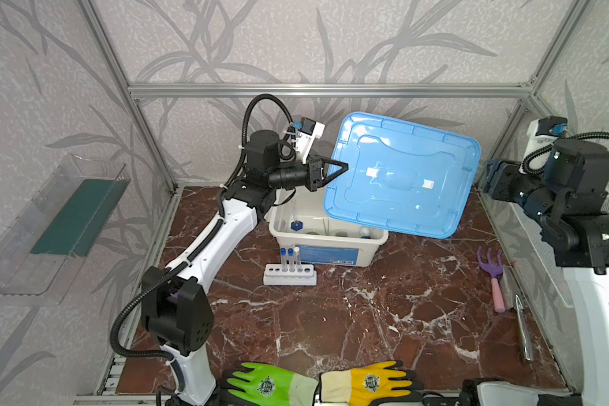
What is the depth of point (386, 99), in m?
1.029
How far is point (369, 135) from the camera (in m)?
0.719
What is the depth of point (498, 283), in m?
0.974
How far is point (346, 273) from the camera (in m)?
1.011
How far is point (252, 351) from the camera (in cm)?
85.6
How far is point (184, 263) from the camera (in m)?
0.498
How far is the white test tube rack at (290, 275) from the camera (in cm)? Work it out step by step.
Real span: about 16.3 cm
Endpoints: (263, 275), (318, 275)
Span in pixels = 318 - 263 = 55 px
Focal length: about 320 px
Distance from the camera = focal length * real span / span in pixels = 320 * 16.3 / 55 = 94.8 cm
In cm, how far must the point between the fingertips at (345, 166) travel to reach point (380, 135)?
10.3
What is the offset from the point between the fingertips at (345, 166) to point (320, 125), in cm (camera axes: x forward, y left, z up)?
-5.9, 5.7, 7.6
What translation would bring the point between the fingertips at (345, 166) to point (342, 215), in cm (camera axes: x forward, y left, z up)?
3.0, 0.3, -11.1
